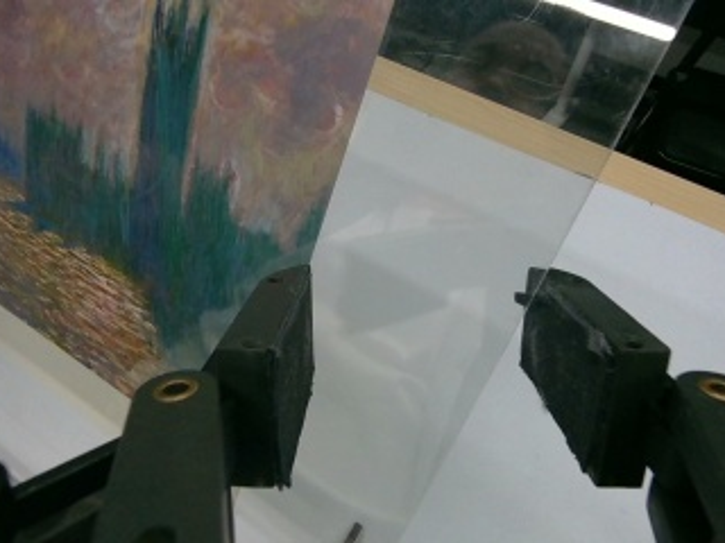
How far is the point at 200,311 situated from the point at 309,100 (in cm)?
5.4

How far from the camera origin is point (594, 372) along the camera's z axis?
0.246ft

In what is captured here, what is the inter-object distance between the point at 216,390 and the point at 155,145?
2.71 inches

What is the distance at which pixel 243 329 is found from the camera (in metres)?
0.072

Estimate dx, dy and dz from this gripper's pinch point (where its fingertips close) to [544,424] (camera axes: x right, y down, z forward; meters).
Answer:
(0.086, 0.076, 0.150)

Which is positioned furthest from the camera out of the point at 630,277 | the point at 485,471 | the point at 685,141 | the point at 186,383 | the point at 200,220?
the point at 685,141

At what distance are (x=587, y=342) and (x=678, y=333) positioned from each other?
11.32 inches

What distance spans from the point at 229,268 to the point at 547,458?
8.38 inches

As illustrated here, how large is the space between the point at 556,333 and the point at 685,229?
35.8cm

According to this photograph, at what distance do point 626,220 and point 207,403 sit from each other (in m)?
0.388

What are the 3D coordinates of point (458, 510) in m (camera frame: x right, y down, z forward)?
(0.045, 0.113, 0.230)

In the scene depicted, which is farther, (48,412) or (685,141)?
(685,141)

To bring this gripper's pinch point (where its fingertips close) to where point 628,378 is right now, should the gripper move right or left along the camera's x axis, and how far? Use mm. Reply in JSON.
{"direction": "right", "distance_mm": 27}

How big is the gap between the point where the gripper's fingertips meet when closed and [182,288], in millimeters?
55

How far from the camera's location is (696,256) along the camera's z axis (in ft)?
1.164

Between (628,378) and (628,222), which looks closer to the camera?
(628,378)

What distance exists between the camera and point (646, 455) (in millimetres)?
73

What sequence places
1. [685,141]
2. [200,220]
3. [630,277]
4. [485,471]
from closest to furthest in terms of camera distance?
1. [200,220]
2. [485,471]
3. [630,277]
4. [685,141]

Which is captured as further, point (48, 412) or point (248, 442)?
point (48, 412)

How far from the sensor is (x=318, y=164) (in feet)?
0.363

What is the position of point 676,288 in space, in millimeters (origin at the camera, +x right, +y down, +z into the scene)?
(218, 12, 333)

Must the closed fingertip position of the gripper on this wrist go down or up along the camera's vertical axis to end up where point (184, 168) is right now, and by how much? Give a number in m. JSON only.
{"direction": "up", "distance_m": 0.028}

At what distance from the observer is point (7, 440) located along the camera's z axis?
23.4cm

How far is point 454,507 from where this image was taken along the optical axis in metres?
0.231

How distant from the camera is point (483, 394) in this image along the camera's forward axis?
0.270 meters

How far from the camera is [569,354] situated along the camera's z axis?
0.271 feet

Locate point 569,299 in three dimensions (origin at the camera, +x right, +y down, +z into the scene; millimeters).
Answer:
(37, 5, 86)
